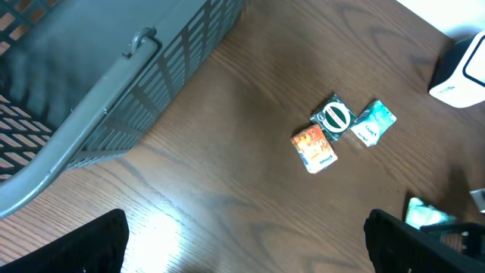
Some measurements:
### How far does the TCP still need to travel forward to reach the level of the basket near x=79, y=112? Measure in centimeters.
The basket near x=79, y=112 lies ahead of the gripper tips, along the gripper axis, by 8.9 centimetres.

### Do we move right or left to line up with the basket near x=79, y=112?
The lateral correction needed for the basket near x=79, y=112 is to the left.

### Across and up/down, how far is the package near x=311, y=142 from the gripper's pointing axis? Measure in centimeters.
To center the package near x=311, y=142 on the tool axis, the gripper moves 11.6 centimetres right and 12.6 centimetres down.

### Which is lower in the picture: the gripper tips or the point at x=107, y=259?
In the picture, the point at x=107, y=259 appears lower than the gripper tips.

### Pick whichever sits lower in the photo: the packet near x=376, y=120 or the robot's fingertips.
The robot's fingertips are lower in the photo.

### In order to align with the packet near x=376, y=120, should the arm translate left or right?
From the hand's current position, the packet near x=376, y=120 is to the right.

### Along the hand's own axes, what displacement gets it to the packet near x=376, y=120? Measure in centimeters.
Using the gripper's own axes, the move from the fingertips to the packet near x=376, y=120 is 24.3 centimetres right, 9.9 centimetres down and 34.9 centimetres forward.

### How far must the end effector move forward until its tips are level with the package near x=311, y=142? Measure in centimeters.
The package near x=311, y=142 lies ahead of the gripper tips, along the gripper axis, by 31.0 centimetres.

